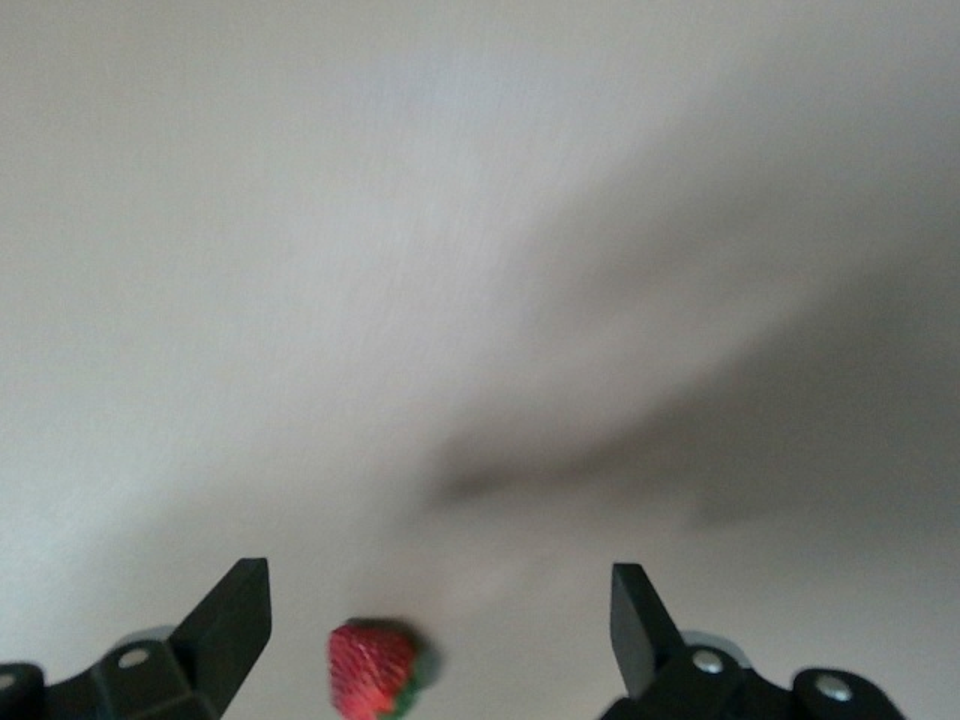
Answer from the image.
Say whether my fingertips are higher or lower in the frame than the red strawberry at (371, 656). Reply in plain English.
In the frame, the fingertips appear higher than the red strawberry at (371, 656).
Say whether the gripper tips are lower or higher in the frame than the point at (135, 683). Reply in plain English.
The gripper tips are higher in the frame.
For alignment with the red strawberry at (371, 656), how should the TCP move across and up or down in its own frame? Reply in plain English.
You'd go 0.032 m left and 0.059 m down.
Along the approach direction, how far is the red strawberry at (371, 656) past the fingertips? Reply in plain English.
About 0.050 m, forward only.
